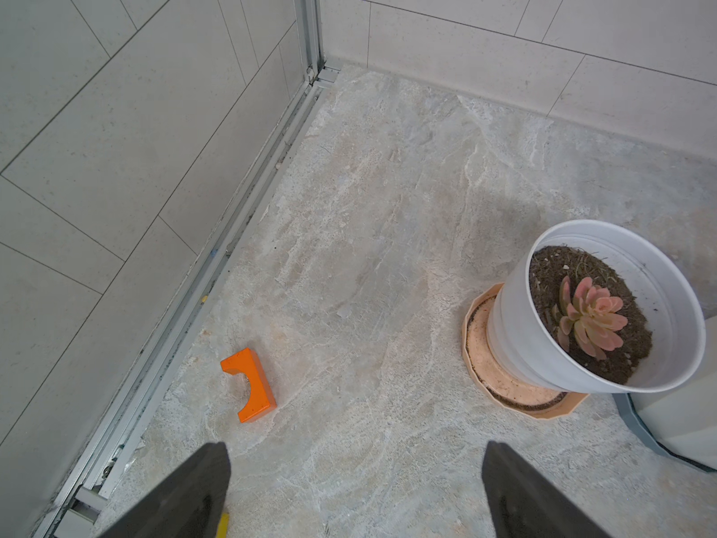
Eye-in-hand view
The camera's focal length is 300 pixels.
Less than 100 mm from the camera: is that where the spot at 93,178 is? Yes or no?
No.
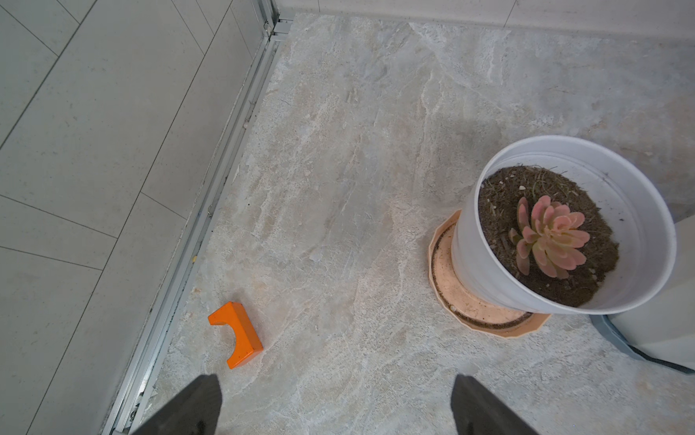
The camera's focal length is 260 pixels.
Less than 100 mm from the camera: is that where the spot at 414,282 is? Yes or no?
No.
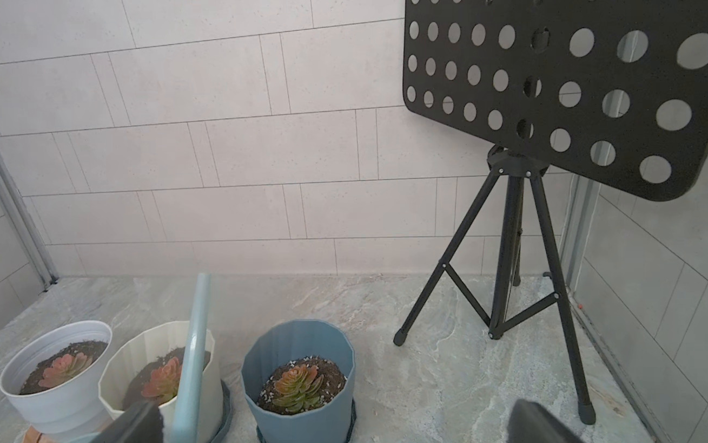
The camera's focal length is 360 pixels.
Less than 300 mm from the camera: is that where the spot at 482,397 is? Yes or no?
No.
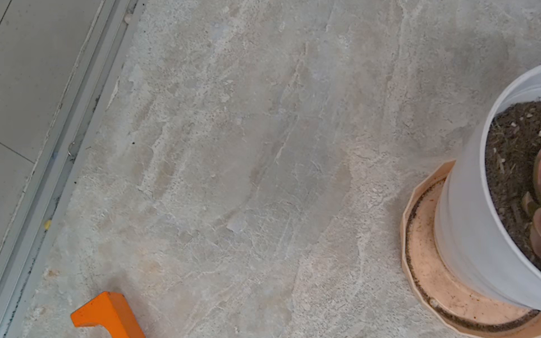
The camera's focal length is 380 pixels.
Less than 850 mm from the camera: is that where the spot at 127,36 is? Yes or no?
Yes.
